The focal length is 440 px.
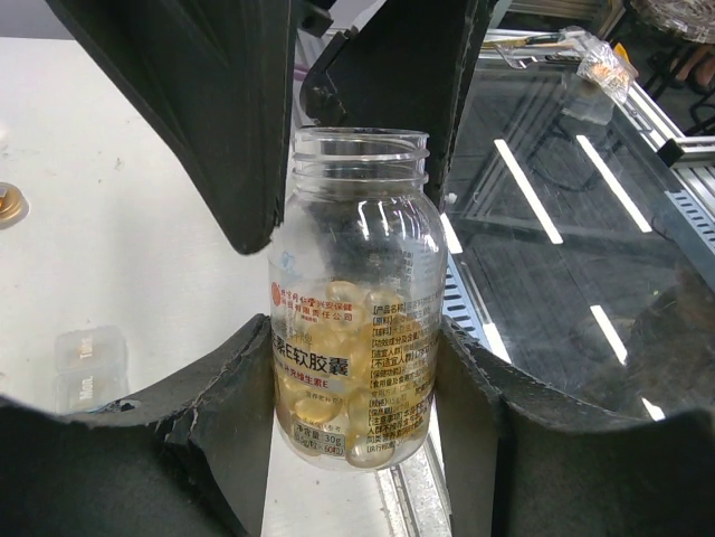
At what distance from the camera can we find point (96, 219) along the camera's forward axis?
37.0 cm

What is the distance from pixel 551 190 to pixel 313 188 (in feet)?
1.553

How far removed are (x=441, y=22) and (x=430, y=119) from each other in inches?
1.15

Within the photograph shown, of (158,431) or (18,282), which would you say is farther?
(18,282)

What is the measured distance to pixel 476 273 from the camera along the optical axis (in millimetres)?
418

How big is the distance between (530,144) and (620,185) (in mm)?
122

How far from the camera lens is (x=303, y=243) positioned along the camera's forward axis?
0.347 feet

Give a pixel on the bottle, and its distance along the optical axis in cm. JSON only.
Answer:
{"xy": [358, 337], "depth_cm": 10.8}

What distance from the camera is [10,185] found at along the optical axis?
1.195ft

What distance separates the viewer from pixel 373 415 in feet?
0.380

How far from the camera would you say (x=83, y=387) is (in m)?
0.276

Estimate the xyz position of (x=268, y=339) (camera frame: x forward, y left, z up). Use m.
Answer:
(0.121, 0.025, -0.018)

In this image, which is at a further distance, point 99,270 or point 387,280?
point 99,270

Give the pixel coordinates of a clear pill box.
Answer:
[84,363]

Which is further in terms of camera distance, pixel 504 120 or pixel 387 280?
pixel 504 120

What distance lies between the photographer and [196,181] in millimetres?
97

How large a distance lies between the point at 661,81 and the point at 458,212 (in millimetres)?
2405

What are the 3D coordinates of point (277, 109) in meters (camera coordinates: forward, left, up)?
(0.085, 0.016, 0.032)

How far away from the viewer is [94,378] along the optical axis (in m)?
0.281
